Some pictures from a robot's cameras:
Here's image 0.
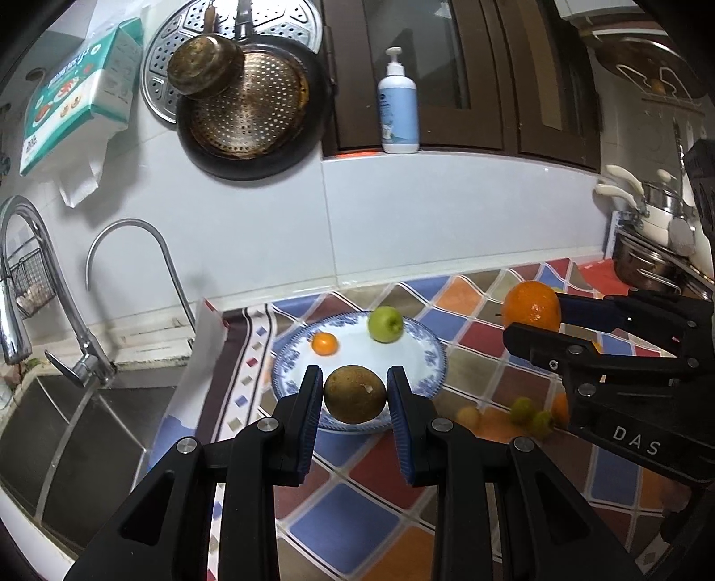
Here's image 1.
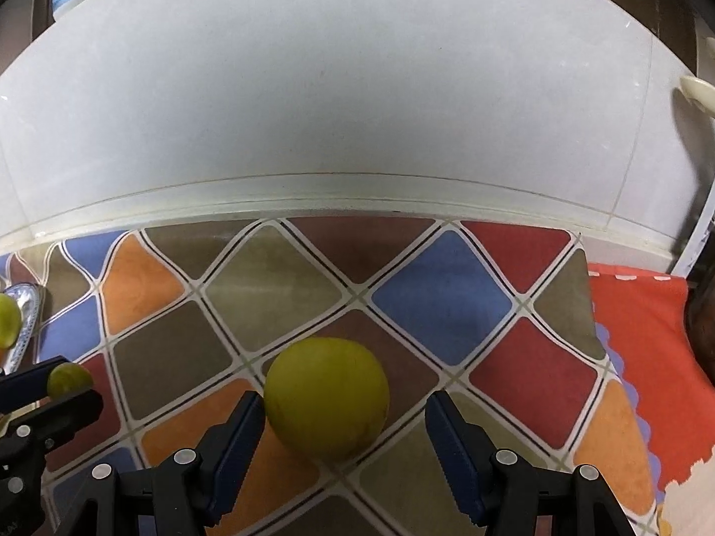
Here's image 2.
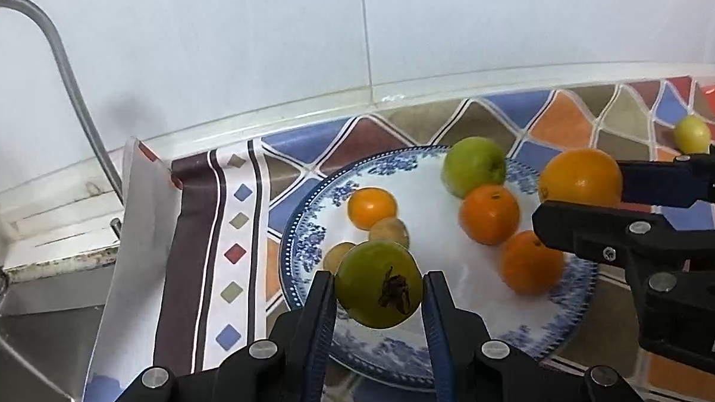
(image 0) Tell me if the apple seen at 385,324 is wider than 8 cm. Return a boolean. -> False
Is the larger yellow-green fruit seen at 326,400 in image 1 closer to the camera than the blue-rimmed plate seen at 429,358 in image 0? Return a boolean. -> True
